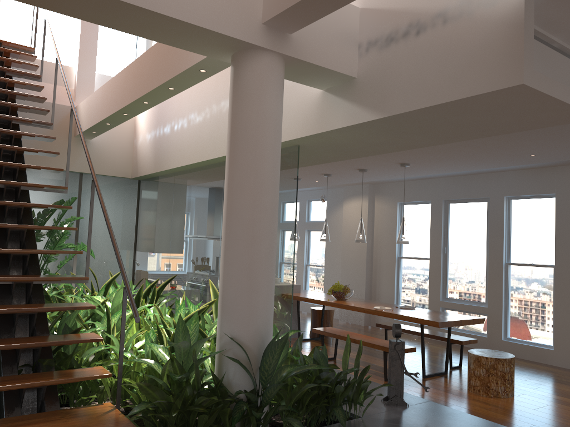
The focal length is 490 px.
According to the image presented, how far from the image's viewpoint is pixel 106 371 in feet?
9.26

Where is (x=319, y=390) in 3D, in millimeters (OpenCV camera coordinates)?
(218, 1112, 3096)

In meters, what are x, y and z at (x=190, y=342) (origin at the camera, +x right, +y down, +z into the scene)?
(-0.54, 0.74, 2.82)

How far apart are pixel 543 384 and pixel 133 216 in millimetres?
5504

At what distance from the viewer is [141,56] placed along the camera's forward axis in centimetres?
443

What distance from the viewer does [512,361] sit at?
16.7 ft

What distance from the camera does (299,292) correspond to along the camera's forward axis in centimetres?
789

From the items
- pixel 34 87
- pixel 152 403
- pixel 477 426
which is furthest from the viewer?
pixel 34 87

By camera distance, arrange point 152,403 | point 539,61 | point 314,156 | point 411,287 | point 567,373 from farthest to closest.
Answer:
point 411,287
point 567,373
point 314,156
point 539,61
point 152,403

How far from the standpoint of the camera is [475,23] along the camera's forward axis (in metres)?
2.56

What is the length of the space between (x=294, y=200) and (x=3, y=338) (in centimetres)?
219

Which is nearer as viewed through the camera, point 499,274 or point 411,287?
point 499,274

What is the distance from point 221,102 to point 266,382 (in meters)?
2.90

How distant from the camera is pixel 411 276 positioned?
345 inches

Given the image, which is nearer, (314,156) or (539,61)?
(539,61)

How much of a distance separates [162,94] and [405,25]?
7.21 ft

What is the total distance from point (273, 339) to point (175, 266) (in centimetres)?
321

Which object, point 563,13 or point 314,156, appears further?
point 314,156

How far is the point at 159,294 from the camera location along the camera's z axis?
205 inches

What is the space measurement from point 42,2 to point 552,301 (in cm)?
693

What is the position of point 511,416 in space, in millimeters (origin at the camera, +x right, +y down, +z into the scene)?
(2045, 1839, 4462)

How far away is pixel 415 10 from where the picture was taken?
2891 millimetres

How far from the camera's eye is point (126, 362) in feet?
10.4
